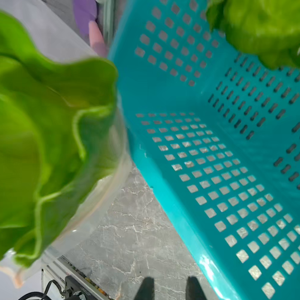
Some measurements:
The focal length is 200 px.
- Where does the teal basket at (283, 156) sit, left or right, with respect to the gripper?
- Right.
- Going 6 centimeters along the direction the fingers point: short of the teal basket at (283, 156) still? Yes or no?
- Yes.
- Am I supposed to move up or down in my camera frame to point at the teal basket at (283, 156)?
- Up.
